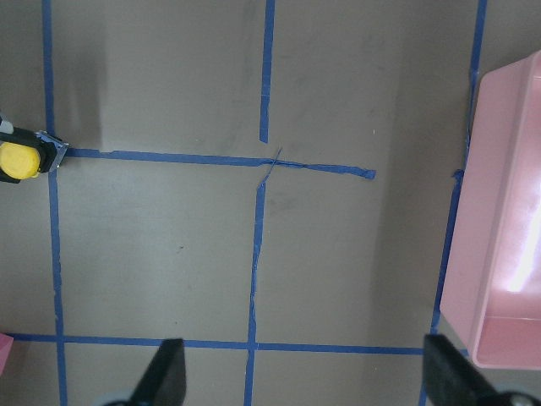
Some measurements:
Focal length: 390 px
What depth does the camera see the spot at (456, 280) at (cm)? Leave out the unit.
46.1

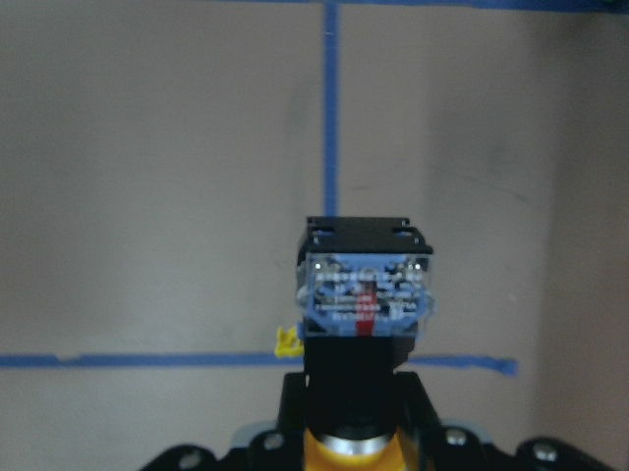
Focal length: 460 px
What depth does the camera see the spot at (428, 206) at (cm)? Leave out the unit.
30.6

